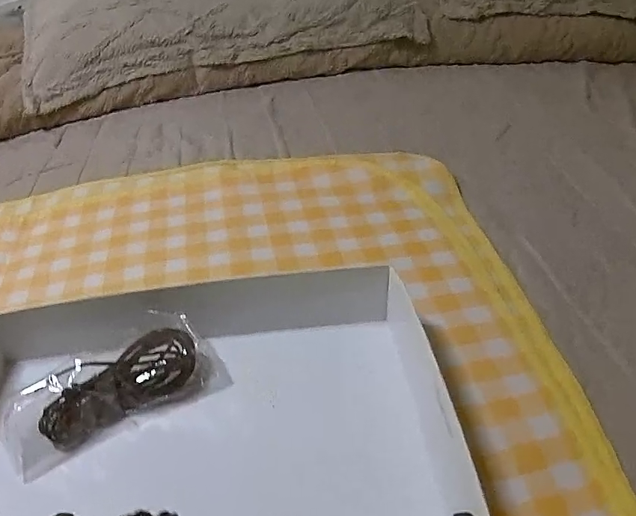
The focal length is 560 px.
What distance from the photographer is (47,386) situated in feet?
1.19

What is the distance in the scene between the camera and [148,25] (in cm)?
84.1

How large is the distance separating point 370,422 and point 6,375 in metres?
0.28

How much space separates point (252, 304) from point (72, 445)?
157 millimetres

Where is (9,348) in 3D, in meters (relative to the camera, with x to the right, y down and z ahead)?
(-0.237, 0.061, 0.378)

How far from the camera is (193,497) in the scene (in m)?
0.29

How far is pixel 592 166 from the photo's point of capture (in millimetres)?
630

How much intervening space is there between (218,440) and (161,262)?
0.691 feet

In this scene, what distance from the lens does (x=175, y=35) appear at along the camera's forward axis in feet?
2.77

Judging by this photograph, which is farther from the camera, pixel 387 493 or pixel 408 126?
pixel 408 126

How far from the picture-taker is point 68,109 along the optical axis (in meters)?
0.82

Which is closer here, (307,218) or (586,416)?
(586,416)

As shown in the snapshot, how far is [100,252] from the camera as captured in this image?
50.6cm

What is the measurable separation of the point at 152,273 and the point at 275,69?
531mm

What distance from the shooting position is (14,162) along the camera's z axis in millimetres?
725

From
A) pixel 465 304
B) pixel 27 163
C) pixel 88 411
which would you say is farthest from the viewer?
pixel 27 163

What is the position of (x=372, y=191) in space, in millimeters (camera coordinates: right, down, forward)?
(56, -69, 572)

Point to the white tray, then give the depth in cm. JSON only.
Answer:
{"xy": [444, 400], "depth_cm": 29.2}
